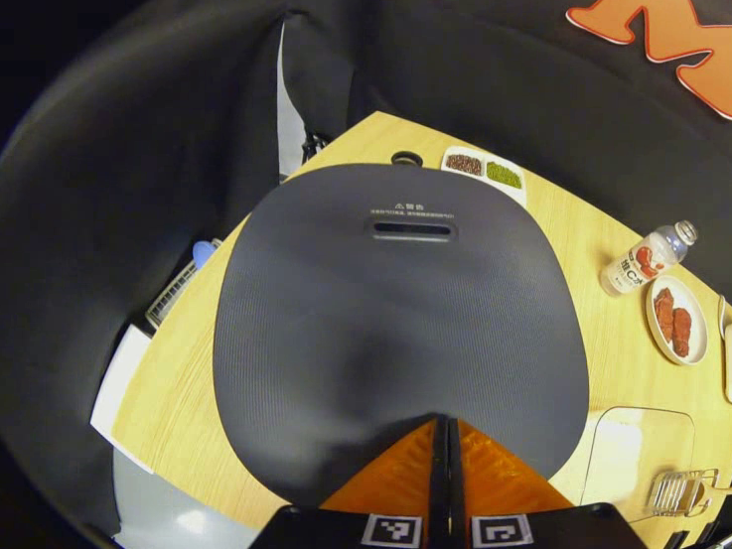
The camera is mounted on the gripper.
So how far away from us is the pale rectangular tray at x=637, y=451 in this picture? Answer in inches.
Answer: 10.1 inches
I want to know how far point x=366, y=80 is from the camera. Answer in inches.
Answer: 27.6 inches
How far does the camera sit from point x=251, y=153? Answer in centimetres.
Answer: 102.0 centimetres
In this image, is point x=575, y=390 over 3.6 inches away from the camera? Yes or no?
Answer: Yes
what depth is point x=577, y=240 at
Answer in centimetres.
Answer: 47.6 centimetres
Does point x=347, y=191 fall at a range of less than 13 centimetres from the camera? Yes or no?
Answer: No
